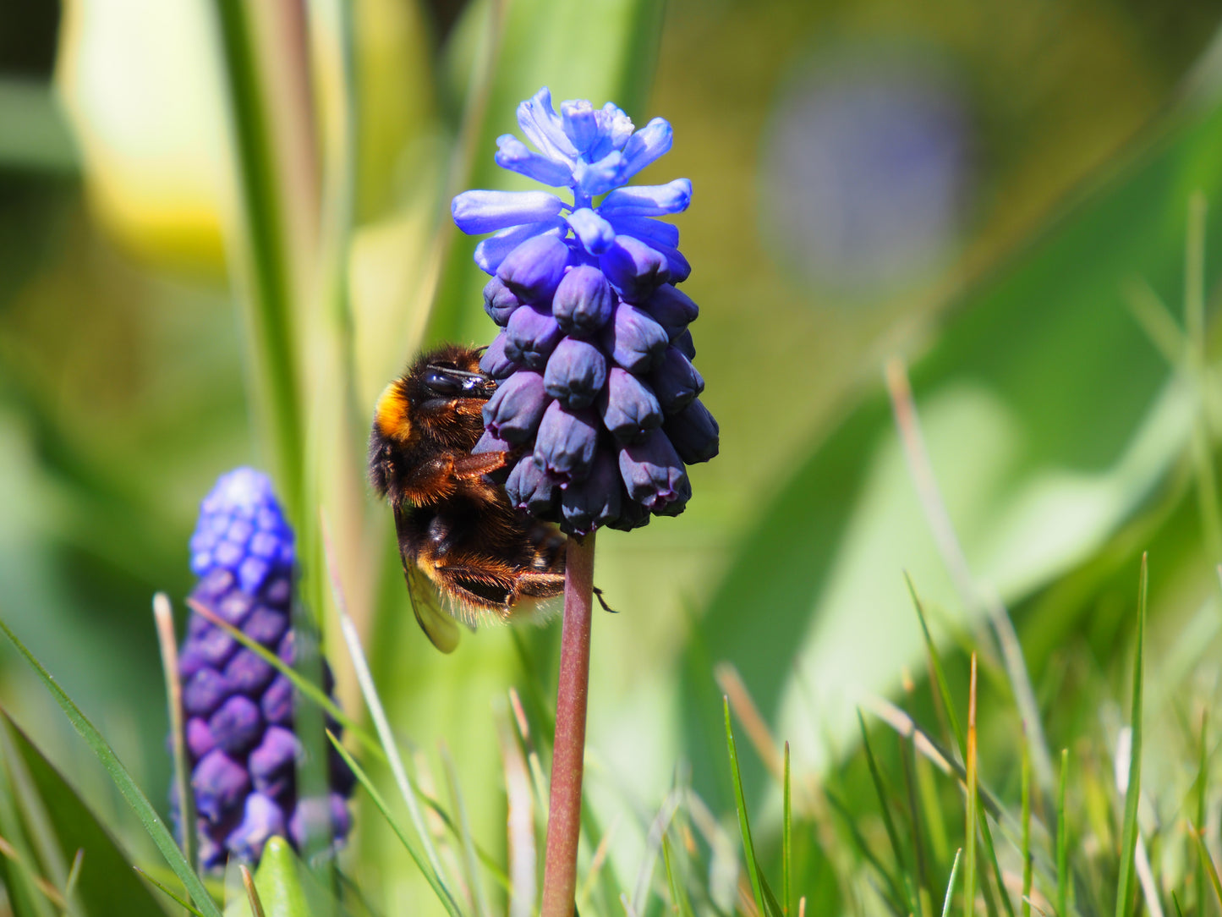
[INFO] sensor-to-green grass blade @ 379,711 distance: 12.0 centimetres.
[INFO] the bumblebee estimated length: 2.1 centimetres.
[INFO] lens-to-bumblebee distance: 12.5 centimetres.
